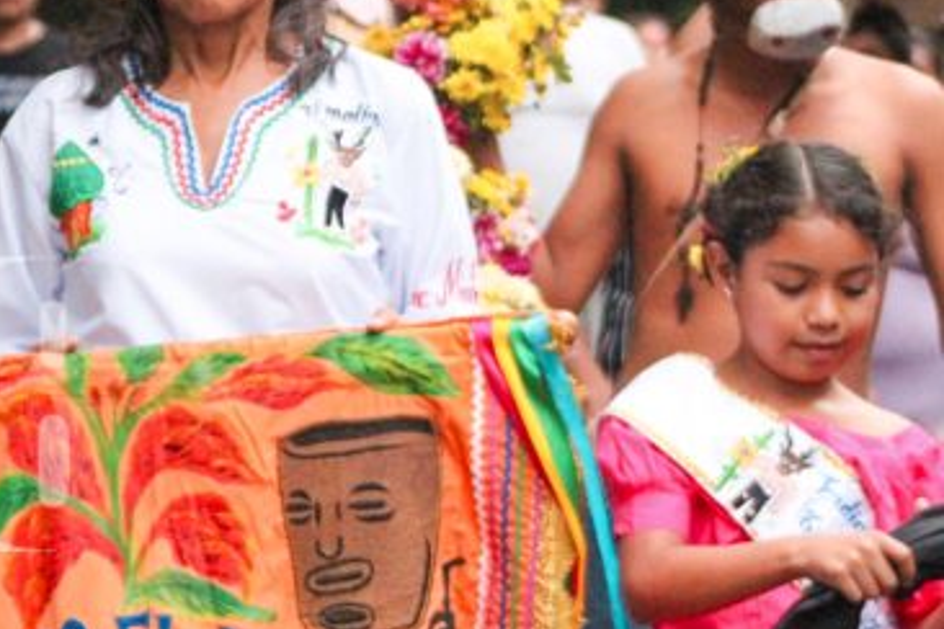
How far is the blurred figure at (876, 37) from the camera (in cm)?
1417.2
